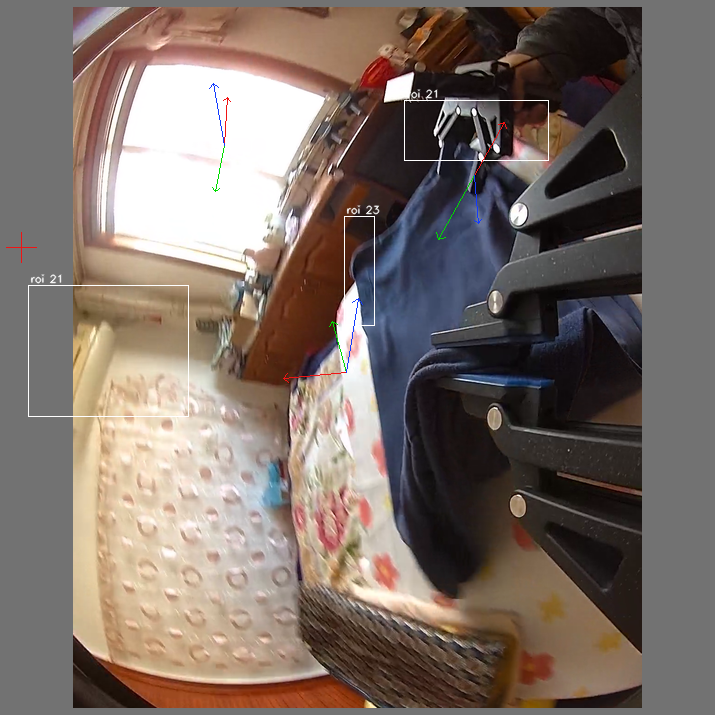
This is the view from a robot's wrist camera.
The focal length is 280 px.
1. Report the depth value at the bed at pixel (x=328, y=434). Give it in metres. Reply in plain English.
The distance from the camera to the bed at pixel (x=328, y=434) is 1.10 meters.
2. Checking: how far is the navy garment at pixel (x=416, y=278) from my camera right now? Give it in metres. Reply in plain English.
The camera sees the navy garment at pixel (x=416, y=278) at a depth of 0.36 meters.
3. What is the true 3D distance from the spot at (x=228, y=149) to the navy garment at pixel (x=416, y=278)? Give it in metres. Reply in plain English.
As the crow flies, the spot at (x=228, y=149) to the navy garment at pixel (x=416, y=278) is 1.64 meters.
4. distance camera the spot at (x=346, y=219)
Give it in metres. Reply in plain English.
The spot at (x=346, y=219) appears at a camera distance of 1.27 meters.
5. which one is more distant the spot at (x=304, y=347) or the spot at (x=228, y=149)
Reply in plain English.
Seen from the camera, of the spot at (x=304, y=347) and the spot at (x=228, y=149) the further one is the spot at (x=304, y=347).
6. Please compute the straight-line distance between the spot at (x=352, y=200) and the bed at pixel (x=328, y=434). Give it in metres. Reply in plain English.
A straight line from the spot at (x=352, y=200) to the bed at pixel (x=328, y=434) would be 1.05 meters long.
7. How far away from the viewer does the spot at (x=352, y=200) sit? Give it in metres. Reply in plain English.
Seen from the camera, the spot at (x=352, y=200) lies at a depth of 1.19 meters.
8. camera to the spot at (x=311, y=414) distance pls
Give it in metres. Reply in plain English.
Measured from the camera, the spot at (x=311, y=414) is 1.29 meters away.
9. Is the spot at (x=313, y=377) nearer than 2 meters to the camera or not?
yep
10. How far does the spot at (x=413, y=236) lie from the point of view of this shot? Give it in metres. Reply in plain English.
Judging by eye, the spot at (x=413, y=236) is 0.36 meters from the camera.
